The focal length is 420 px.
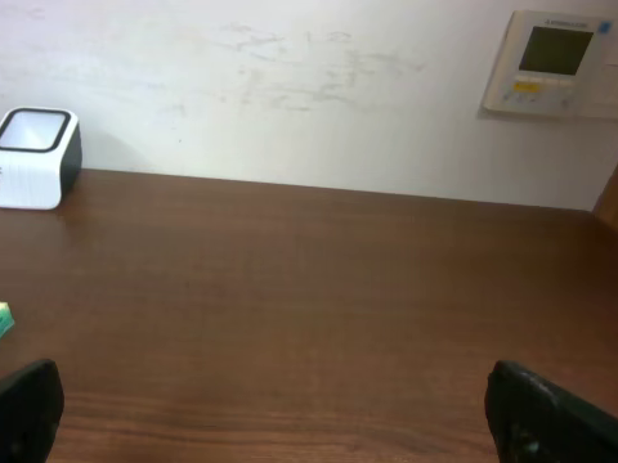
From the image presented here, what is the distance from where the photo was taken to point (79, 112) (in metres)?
0.554

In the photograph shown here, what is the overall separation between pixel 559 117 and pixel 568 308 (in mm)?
344

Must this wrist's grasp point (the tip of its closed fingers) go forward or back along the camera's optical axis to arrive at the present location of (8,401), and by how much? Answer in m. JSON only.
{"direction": "back", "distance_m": 0.023}

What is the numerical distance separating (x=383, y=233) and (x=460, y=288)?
0.404 ft

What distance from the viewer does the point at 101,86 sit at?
543 mm

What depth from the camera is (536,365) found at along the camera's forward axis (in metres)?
0.374

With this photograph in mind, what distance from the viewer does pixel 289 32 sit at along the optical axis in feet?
1.799

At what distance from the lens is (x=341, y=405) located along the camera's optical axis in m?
0.299

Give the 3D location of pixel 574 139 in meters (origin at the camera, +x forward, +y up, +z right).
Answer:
(0.691, 0.144, 0.413)

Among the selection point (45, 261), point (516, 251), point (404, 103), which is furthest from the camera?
point (404, 103)

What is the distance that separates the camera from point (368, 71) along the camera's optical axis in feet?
1.933

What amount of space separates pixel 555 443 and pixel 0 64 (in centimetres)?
67.7

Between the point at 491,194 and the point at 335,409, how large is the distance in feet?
1.771

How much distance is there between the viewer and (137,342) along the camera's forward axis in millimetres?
316

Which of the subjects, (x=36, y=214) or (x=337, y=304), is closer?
(x=337, y=304)

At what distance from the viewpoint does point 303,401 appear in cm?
29.6

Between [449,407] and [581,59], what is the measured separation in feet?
1.855

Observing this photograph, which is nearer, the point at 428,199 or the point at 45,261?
the point at 45,261

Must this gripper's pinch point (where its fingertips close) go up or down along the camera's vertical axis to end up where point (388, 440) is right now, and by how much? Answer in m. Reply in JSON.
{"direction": "down", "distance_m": 0.104}

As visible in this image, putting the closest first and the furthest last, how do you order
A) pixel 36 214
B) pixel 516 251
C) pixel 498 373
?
1. pixel 498 373
2. pixel 36 214
3. pixel 516 251

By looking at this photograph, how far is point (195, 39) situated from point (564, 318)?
0.537 m

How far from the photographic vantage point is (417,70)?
600mm

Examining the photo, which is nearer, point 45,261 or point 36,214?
point 45,261

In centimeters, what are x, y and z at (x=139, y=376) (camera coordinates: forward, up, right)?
(28.8, -10.4, -12.2)

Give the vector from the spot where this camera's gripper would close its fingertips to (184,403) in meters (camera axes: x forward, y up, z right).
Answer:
(0.182, -0.082, -0.075)

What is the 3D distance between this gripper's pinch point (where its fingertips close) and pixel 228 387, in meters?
0.220

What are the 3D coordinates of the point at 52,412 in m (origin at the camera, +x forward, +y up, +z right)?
(0.087, -0.040, -0.057)
